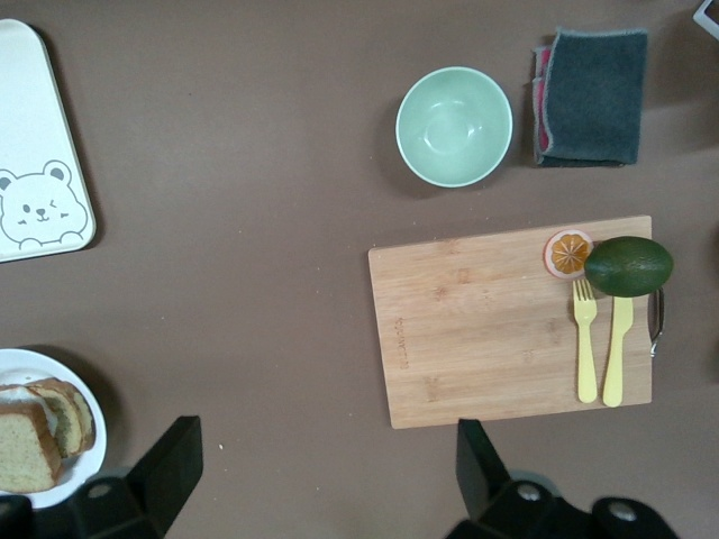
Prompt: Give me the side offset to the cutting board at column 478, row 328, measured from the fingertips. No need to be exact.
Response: 6 inches to the right

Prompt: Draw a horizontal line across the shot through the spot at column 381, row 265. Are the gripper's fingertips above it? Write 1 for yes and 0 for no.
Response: 0

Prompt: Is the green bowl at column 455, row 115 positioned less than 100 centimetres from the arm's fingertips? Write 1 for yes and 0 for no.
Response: 1

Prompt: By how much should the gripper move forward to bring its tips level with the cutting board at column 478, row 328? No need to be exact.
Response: Approx. 14 inches

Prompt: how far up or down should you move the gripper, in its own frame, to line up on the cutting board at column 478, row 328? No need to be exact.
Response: 2 inches down

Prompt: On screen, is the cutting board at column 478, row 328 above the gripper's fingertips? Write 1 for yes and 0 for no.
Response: 1

